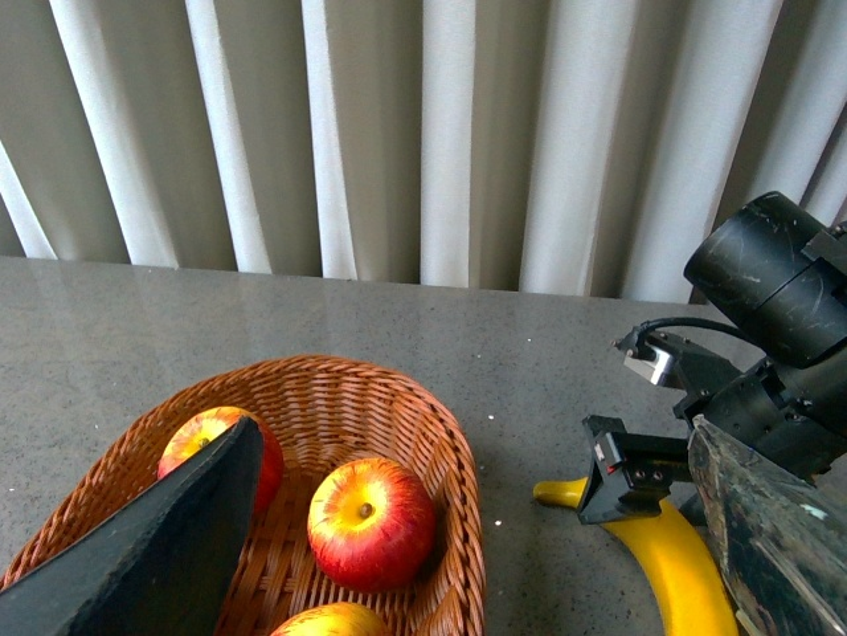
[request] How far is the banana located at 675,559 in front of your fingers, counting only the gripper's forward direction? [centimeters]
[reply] 11.7 centimeters more.
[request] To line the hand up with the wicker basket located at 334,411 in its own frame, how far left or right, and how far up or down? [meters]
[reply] It's 0.078 meters to the left and 0.194 meters down in the gripper's frame.
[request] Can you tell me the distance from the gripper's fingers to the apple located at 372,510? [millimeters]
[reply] 200 millimeters, roughly.
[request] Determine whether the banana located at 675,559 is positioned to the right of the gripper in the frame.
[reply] Yes
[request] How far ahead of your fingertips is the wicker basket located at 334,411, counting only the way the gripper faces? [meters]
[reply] Roughly 0.246 meters.
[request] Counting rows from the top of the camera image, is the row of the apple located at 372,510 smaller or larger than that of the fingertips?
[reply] The row number is larger for the apple located at 372,510.
